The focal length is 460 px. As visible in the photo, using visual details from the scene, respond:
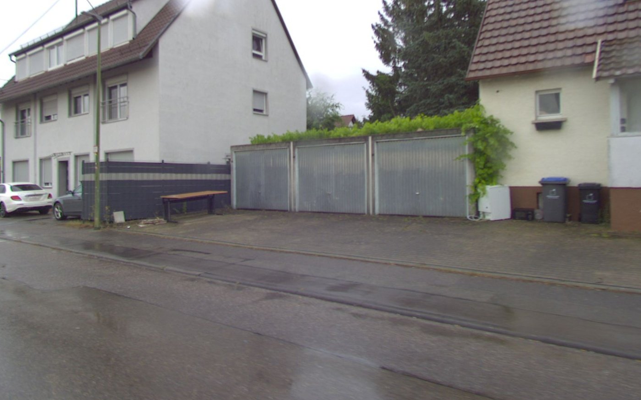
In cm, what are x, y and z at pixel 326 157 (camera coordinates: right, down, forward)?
(17, -136, 1490)

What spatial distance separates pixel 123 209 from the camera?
13.7m

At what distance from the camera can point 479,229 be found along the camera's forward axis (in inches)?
425

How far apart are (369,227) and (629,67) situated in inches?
249

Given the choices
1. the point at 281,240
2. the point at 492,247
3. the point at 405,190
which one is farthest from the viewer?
the point at 405,190

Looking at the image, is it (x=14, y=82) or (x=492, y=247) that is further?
(x=14, y=82)

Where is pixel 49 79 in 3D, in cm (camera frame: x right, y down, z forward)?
(-1346, -578, 2136)

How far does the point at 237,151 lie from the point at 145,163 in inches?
151

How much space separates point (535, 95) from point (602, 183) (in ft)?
8.44

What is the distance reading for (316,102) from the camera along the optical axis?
29394 mm

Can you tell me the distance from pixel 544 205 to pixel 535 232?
2.34 metres

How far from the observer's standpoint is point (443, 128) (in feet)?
41.6

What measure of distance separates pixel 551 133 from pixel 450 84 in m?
10.6

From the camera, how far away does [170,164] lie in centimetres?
1751

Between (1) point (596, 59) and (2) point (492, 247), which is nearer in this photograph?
(2) point (492, 247)

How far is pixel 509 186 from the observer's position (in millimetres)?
12010

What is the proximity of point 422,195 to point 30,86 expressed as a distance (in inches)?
832

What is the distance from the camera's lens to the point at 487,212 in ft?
39.9

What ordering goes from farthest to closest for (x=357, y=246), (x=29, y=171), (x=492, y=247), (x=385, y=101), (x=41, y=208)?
(x=385, y=101) > (x=29, y=171) > (x=41, y=208) > (x=357, y=246) > (x=492, y=247)

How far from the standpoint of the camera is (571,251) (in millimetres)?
8344

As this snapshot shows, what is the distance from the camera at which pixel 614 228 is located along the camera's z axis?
10192 millimetres

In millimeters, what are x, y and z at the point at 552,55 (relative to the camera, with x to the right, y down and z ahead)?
(5613, -3447, 11537)

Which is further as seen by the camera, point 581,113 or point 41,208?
point 41,208
